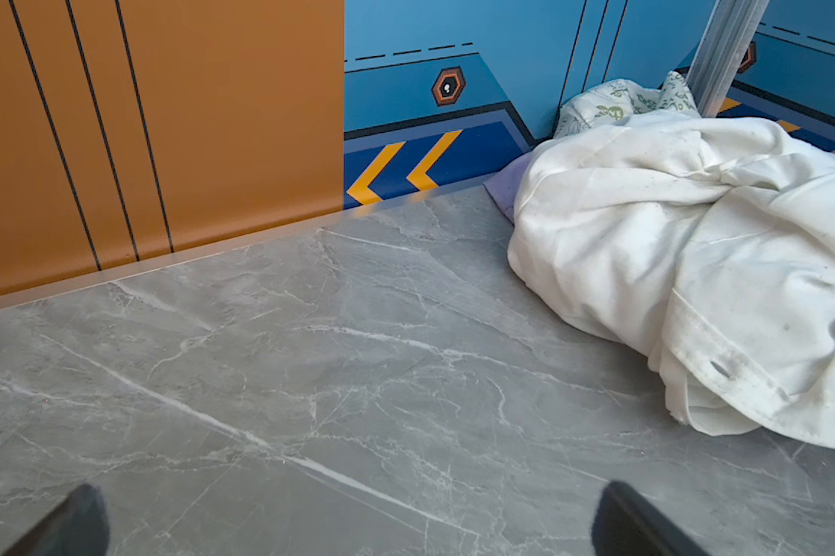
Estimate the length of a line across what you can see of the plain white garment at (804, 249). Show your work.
True span: about 19.6 cm
Edges: (783, 433), (816, 149)
Span in pixels = sqrt((816 - 783)^2 + (433 - 149)^2) = 286 px
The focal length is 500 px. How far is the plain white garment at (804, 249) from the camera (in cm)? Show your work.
Distance = focal length * true span / span in pixels = 500 * 19.6 / 286 = 34.3 cm
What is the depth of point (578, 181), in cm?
42.7
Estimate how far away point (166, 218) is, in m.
0.523
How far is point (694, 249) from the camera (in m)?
0.374
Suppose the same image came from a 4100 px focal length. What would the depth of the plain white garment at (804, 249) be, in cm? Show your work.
Distance = focal length * true span / span in pixels = 4100 * 19.6 / 286 = 281.0 cm
